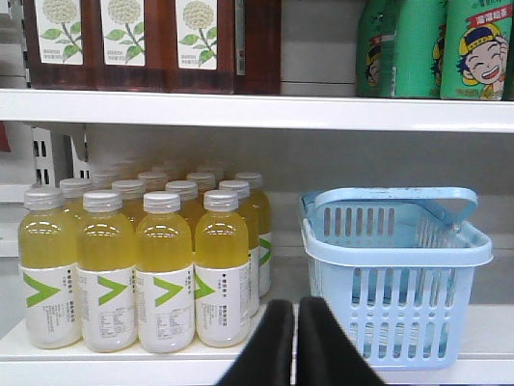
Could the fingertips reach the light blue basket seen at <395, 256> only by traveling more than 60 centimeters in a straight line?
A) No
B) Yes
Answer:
A
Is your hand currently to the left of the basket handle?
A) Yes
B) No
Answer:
A
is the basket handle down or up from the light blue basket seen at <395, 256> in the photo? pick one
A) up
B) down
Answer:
A
